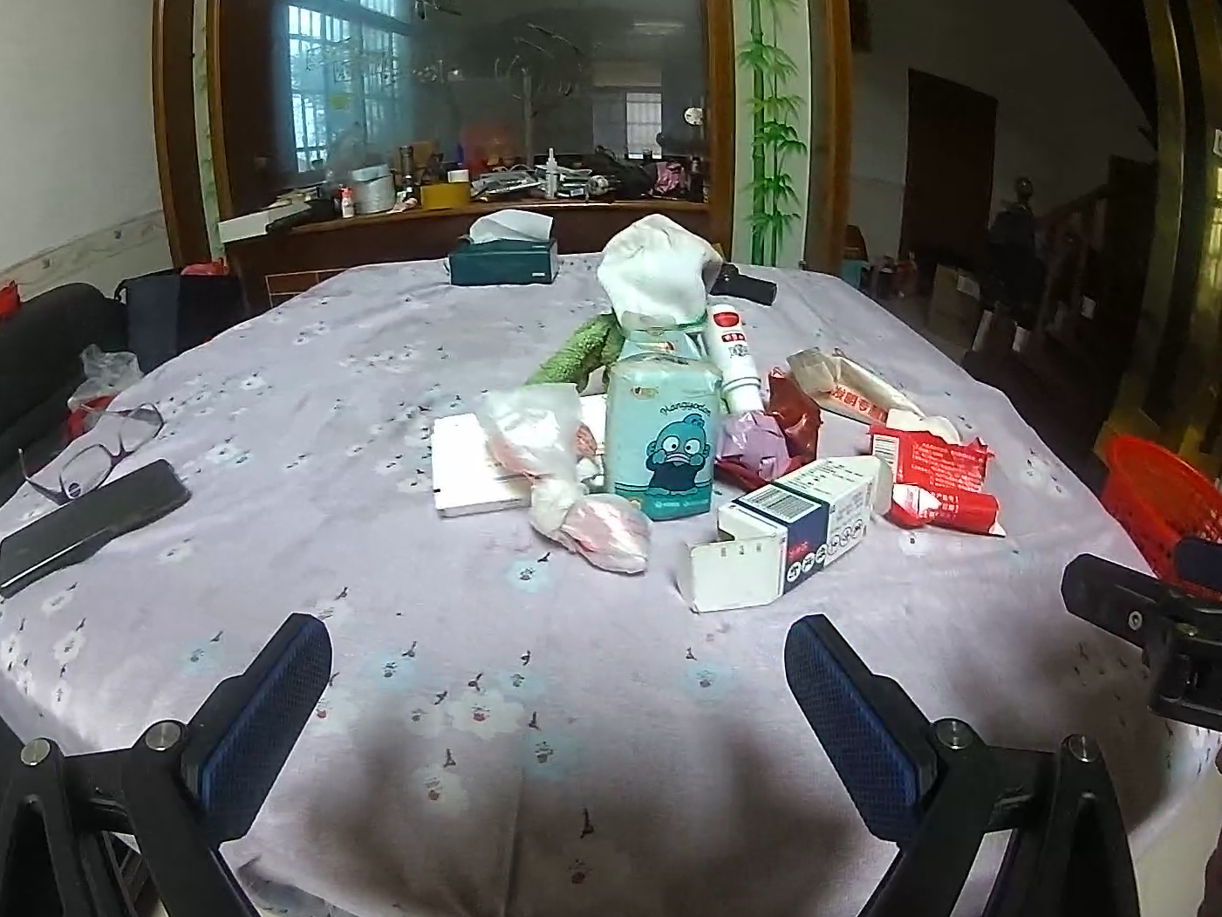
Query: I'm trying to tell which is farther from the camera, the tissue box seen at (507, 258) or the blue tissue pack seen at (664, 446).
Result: The tissue box
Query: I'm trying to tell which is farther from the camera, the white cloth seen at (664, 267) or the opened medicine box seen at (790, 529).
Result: The white cloth
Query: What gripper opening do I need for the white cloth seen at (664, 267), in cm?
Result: 6.1 cm
